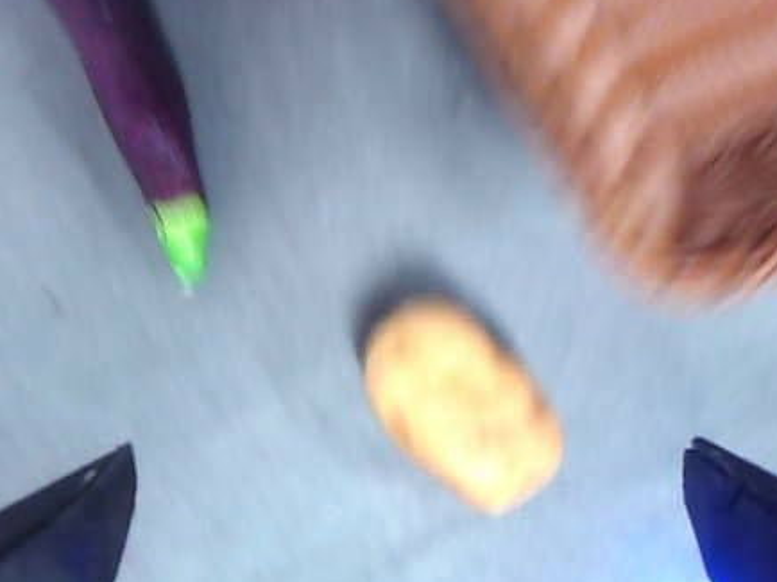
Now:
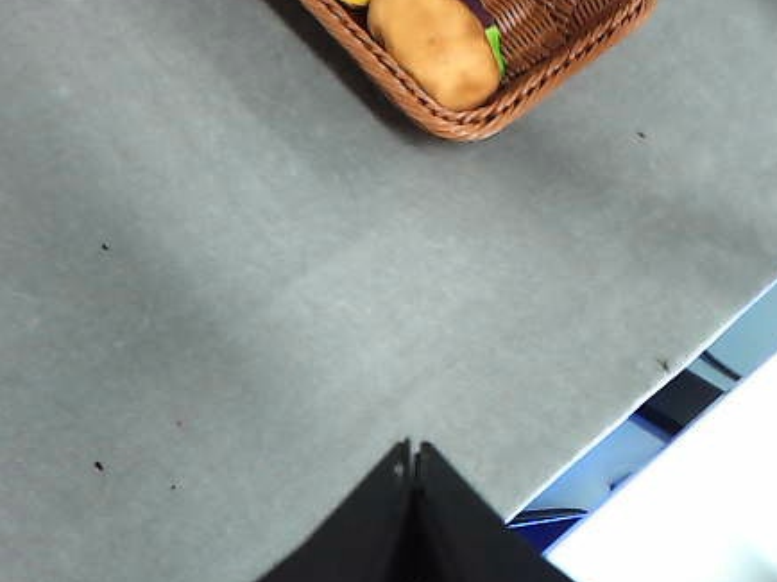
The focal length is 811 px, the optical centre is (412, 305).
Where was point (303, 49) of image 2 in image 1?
[372, 9]
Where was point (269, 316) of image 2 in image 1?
[261, 422]
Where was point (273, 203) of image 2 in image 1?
[291, 257]
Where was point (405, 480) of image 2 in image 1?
on the gripper
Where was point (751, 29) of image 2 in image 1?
out of view
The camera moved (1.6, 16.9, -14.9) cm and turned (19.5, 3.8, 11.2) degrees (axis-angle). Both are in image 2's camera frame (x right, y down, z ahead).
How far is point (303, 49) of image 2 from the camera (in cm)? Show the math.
Match in image 1: (372, 9)
Lens distortion: small
With the camera's turn undone = (372, 9) rotated by (-19.5, -3.8, -11.2) degrees = (294, 312)
Disparity in y = 312 - 49 = 263 px
Pixels from centre = 312 - 305 = 7 px
Depth = (focal length · move down - pixels from centre · move ahead) / disparity = (811 · 16.9 - 7 · (-14.9)) / 263 = (13705.9 - (-104.3)) / 263 = 13810.2 / 263 = 52.5 cm
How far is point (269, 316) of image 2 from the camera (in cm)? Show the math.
Match in image 1: (261, 422)
Lens distortion: small
With the camera's turn undone = (261, 422) rotated by (-19.5, -3.8, -11.2) degrees = (241, 772)
Disparity in y = 772 - 316 = 456 px
Pixels from centre = 772 - 305 = 467 px
Depth = (focal length · move down - pixels from centre · move ahead) / disparity = (811 · 16.9 - 467 · (-14.9)) / 456 = (13705.9 - (-6958.3)) / 456 = 20664.2 / 456 = 45.3 cm
